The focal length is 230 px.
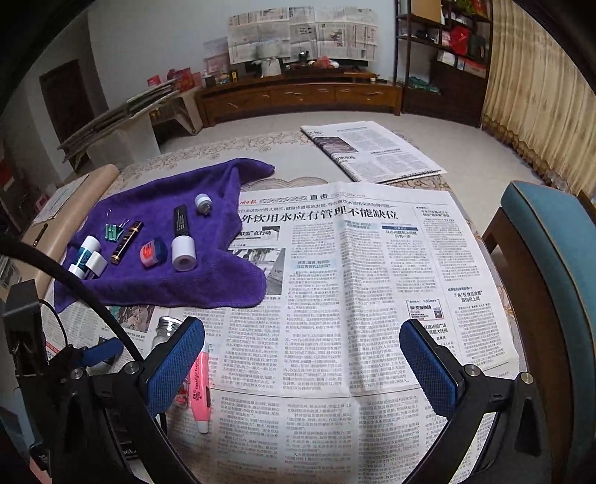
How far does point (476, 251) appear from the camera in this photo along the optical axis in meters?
0.234

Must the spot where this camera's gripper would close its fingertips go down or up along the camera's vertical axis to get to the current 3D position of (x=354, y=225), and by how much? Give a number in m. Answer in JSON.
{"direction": "up", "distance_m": 0.071}

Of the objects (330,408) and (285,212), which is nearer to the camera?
(330,408)

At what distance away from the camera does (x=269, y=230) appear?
10.98 inches

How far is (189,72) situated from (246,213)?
7.325 ft

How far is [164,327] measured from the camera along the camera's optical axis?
17.9 centimetres

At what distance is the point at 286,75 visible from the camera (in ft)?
4.824

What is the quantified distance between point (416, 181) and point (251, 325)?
321 millimetres

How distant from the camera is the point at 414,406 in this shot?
140 mm

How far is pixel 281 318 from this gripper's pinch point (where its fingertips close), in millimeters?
83

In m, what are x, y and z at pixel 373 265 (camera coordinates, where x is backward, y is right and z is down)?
(-0.232, 0.075, 0.011)

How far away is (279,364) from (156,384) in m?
0.134

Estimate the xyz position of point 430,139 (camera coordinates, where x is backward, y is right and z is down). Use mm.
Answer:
(-1397, 983, -885)

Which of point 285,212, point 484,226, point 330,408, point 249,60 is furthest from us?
point 249,60

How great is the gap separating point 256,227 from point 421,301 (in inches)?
8.25

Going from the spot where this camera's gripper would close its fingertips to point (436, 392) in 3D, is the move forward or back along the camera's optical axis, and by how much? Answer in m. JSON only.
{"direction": "back", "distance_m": 0.065}

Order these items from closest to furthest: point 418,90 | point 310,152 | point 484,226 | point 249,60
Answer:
point 310,152 < point 484,226 < point 249,60 < point 418,90

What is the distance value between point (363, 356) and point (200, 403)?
145mm

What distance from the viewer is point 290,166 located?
372 millimetres

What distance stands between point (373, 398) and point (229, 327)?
14.4 centimetres

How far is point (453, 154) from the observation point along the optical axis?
126.1cm

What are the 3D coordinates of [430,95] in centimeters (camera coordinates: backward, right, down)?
(-154.7, 123.2, -153.1)

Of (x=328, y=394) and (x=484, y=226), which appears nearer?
(x=328, y=394)

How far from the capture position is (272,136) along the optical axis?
1.527 ft

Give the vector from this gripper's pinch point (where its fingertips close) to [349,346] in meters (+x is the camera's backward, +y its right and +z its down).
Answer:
(-0.055, 0.039, 0.043)

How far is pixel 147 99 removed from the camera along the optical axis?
0.960 metres

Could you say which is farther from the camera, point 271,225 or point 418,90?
point 418,90
